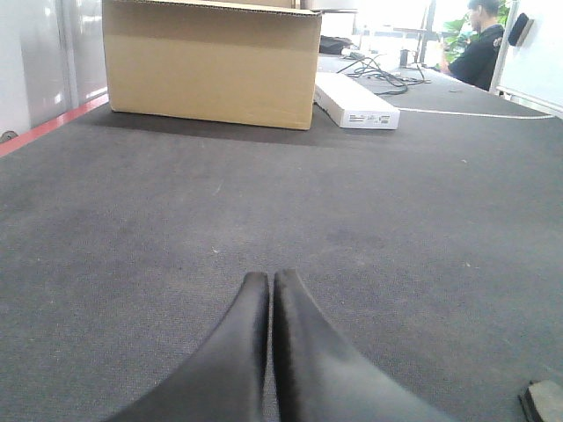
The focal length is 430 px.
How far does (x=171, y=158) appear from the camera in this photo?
74.2 cm

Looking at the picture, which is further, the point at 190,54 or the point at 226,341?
the point at 190,54

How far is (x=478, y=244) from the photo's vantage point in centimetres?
53.2

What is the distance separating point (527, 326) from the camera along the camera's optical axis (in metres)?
0.394

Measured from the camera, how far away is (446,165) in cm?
81.2

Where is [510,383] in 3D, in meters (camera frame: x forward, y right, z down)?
(0.330, 0.183, 0.145)

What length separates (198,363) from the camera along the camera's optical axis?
7.6cm

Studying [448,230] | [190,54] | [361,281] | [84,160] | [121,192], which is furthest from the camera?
[190,54]

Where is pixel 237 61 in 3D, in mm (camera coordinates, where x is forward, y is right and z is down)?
(919, -67, -279)

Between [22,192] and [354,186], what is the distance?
1.553ft

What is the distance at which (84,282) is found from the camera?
41.0cm

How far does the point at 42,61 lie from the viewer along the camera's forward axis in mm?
905

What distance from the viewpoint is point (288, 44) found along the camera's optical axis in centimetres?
89.9

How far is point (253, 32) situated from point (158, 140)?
297mm

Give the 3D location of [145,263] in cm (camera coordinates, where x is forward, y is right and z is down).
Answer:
(44.5, -12.7, 7.3)

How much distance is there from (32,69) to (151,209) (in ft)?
1.706

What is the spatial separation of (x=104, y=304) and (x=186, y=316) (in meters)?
0.075

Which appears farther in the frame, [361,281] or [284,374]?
[361,281]

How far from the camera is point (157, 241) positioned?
0.486 m

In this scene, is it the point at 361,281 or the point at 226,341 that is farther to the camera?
the point at 361,281

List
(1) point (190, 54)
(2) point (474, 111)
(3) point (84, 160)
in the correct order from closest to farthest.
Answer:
(3) point (84, 160) → (1) point (190, 54) → (2) point (474, 111)

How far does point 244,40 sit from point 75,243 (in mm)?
587

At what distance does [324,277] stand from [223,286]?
0.103 metres
